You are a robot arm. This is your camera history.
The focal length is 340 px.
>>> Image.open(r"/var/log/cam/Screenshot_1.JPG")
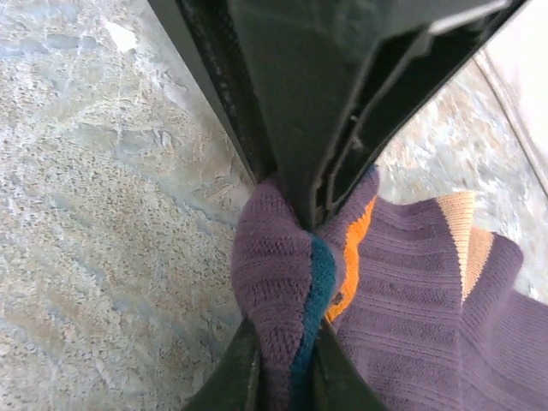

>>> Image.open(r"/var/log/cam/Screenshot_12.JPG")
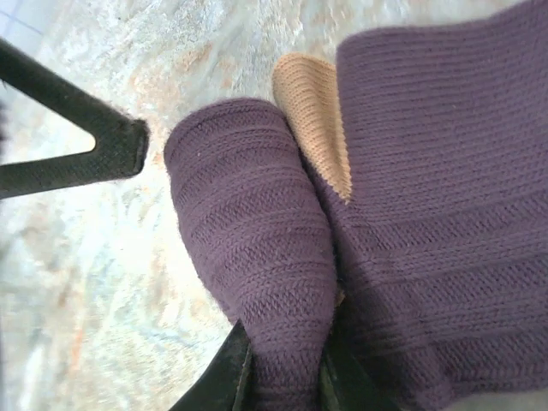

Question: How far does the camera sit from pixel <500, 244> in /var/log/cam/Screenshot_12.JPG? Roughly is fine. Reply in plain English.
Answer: Estimated at 3 inches.

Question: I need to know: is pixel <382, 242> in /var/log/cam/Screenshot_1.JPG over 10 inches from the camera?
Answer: no

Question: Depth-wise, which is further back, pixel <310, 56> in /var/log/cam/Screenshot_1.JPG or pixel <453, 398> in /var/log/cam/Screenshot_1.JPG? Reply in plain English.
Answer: That's pixel <453, 398> in /var/log/cam/Screenshot_1.JPG.

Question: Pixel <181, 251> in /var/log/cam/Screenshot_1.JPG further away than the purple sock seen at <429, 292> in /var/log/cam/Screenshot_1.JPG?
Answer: no

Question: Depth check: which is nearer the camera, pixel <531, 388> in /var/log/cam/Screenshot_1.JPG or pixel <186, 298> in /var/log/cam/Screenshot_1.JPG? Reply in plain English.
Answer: Pixel <186, 298> in /var/log/cam/Screenshot_1.JPG is closer to the camera.

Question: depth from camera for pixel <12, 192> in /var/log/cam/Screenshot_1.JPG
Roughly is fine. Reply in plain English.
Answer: Depth: 3 inches.

